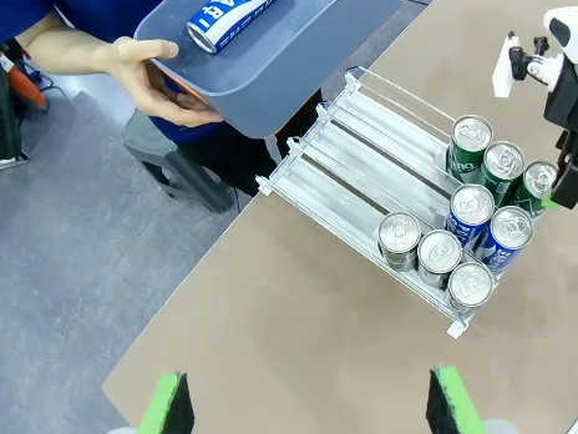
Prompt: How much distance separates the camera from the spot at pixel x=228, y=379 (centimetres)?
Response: 63.6 centimetres

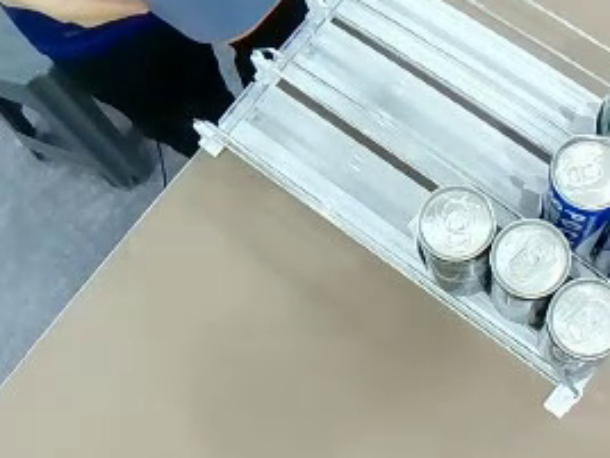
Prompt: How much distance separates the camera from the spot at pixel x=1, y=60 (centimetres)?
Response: 136.9 centimetres

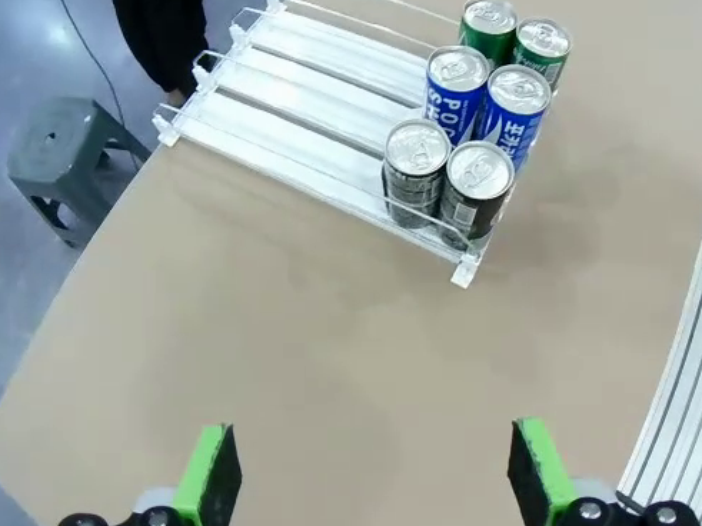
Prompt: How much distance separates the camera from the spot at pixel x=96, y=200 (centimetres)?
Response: 125.0 centimetres

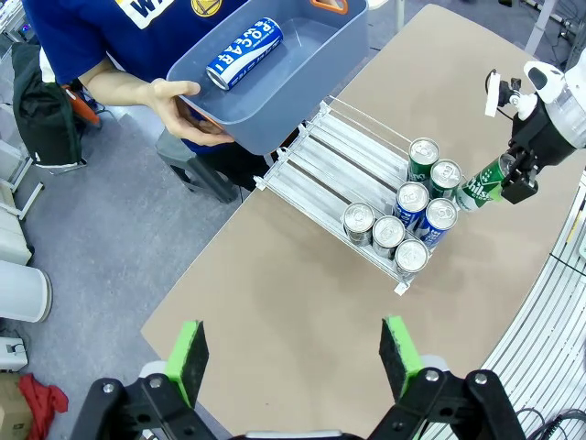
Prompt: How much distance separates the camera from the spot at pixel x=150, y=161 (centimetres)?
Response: 190.1 centimetres

